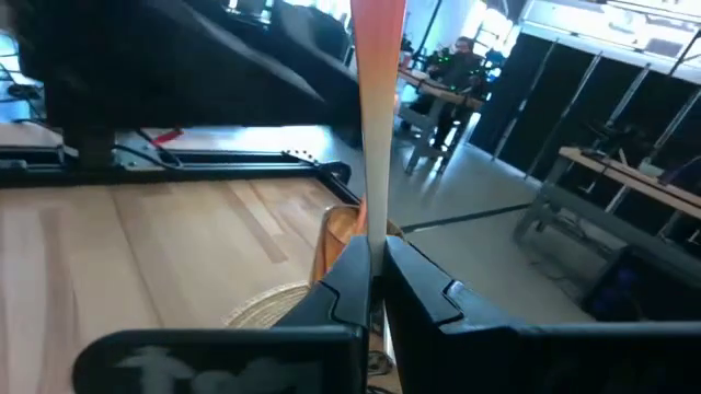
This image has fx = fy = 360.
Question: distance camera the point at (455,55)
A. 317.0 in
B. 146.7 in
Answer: B. 146.7 in

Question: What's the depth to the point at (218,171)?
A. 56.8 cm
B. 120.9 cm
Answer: A. 56.8 cm

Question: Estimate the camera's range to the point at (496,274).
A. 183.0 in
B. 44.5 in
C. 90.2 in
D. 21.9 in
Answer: C. 90.2 in

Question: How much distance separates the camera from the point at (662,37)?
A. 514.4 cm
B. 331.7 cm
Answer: B. 331.7 cm

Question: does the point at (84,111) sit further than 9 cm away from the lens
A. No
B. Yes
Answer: B. Yes

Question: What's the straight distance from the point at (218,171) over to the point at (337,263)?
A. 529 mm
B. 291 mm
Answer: A. 529 mm

